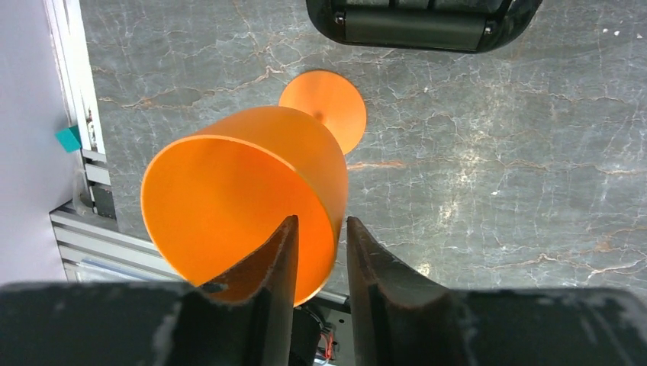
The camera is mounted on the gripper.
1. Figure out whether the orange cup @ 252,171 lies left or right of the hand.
left
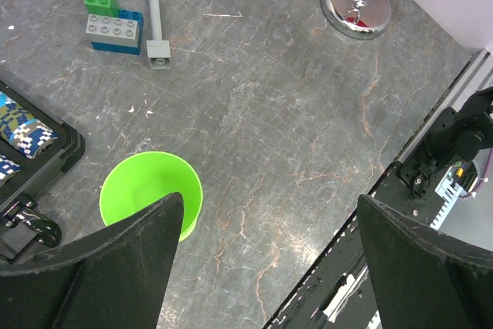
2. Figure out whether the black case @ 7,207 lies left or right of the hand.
left
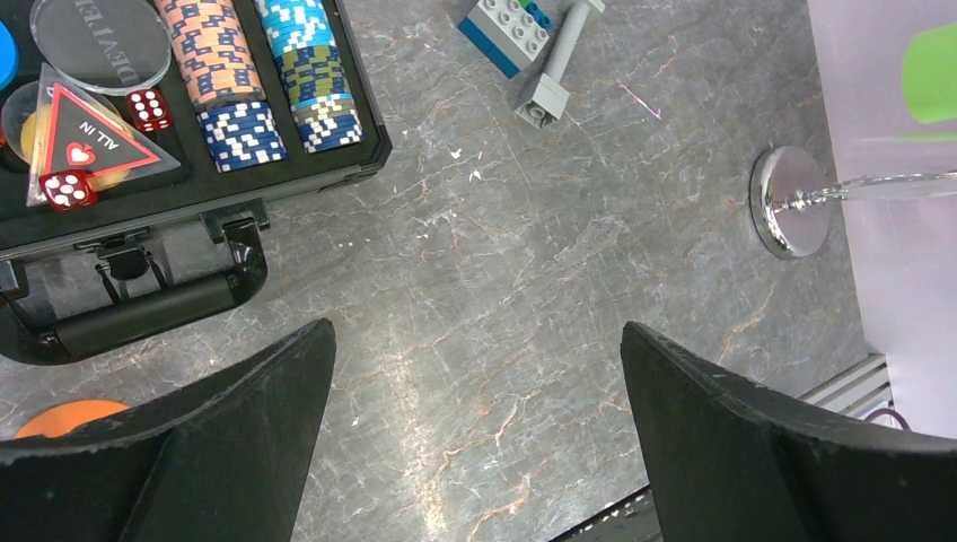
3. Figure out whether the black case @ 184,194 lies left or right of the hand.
left
